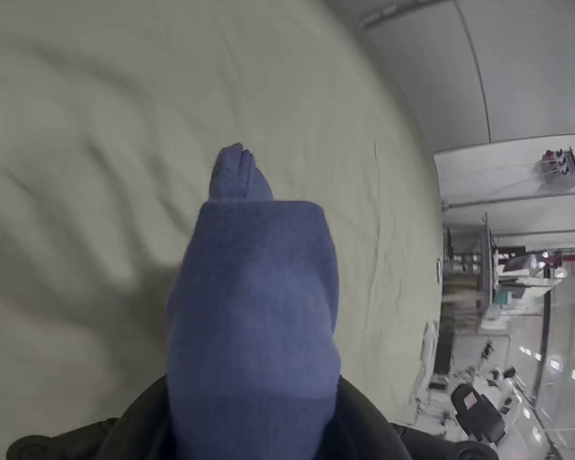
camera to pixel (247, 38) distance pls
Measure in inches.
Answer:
9.2 in
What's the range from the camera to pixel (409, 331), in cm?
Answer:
59.8 cm
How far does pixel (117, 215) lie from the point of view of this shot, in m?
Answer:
0.136 m
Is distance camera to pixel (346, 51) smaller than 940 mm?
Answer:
yes
